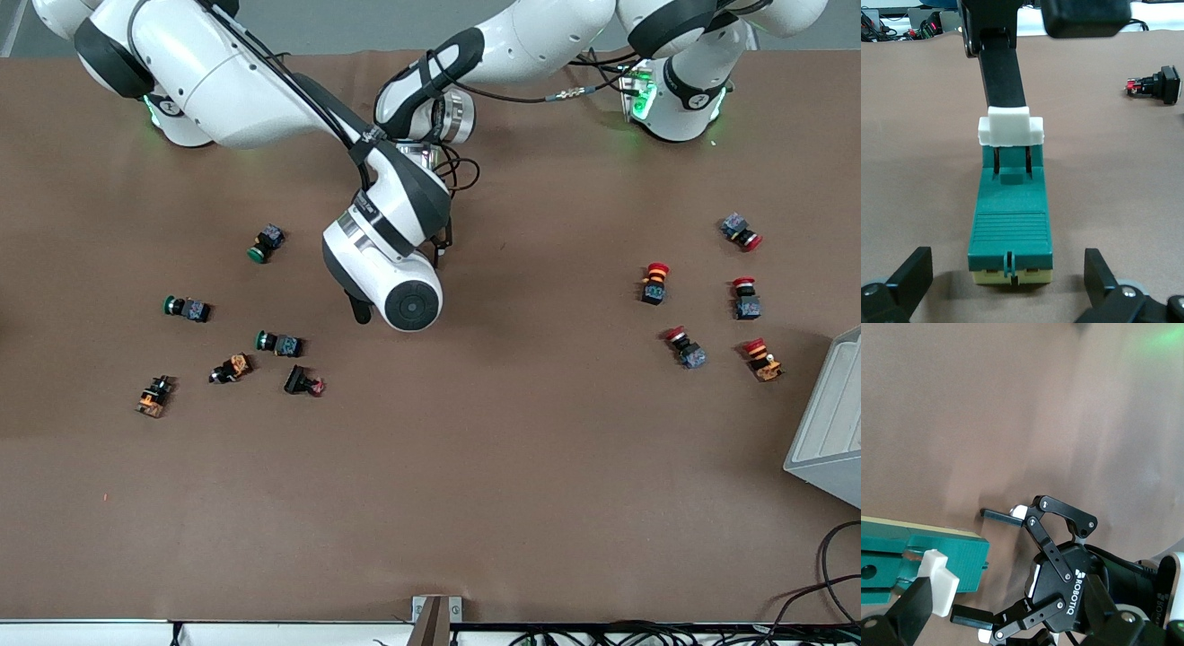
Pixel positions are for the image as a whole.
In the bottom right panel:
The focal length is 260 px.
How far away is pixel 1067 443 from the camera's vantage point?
11.85 inches

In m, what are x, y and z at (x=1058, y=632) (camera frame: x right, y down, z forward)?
(0.029, 0.120, 0.209)

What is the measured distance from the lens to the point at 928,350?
0.197 meters

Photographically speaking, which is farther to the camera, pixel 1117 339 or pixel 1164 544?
pixel 1164 544

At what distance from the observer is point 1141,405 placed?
0.385m

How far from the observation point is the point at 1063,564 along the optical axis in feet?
0.675

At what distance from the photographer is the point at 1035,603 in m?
0.205

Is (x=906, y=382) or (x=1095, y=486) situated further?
(x=1095, y=486)

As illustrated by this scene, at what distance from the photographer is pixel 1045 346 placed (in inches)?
10.33

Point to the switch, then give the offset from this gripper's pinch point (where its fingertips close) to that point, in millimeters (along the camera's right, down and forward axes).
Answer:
(883, 558), offset (-75, -16, -8)

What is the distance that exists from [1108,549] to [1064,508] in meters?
0.208

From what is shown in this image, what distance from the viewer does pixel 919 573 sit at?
158 mm

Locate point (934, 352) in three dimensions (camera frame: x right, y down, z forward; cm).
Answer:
(-6.8, -10.1, 20.0)

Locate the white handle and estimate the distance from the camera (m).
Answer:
(941,583), 0.149 m

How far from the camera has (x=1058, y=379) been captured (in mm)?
279

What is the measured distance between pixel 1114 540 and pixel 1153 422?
198 mm

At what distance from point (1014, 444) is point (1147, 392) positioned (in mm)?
260

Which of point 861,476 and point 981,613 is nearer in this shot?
point 861,476
